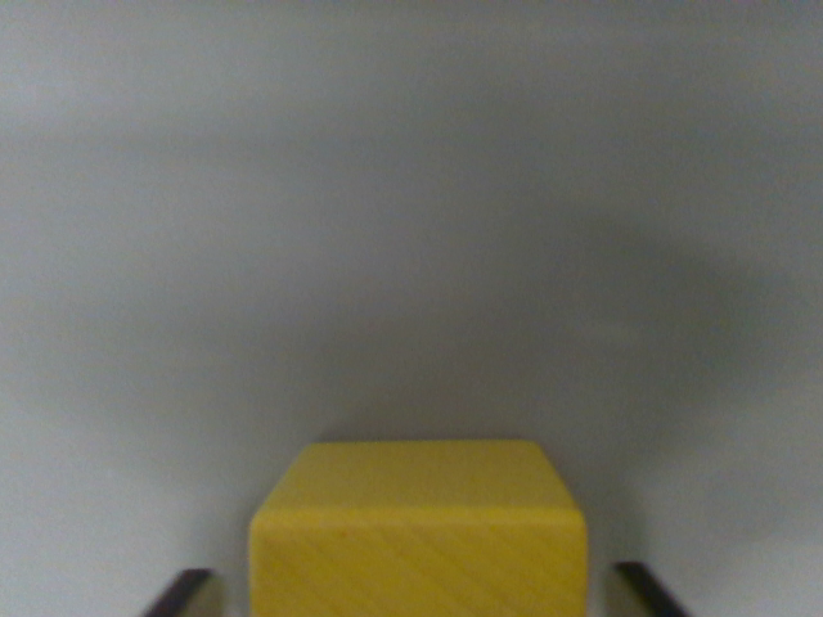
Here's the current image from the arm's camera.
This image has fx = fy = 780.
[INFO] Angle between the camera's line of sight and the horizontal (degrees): 86
